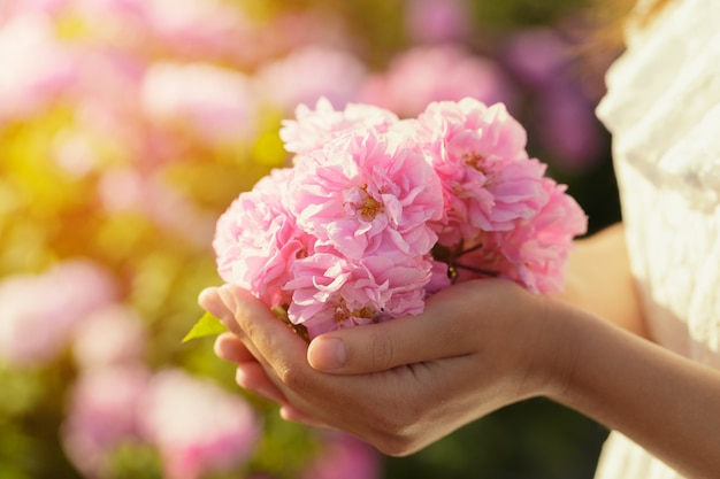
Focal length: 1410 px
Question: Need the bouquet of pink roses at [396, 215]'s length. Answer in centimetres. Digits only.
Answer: 16.5

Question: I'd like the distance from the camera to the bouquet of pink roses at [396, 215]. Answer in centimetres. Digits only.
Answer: 63.0

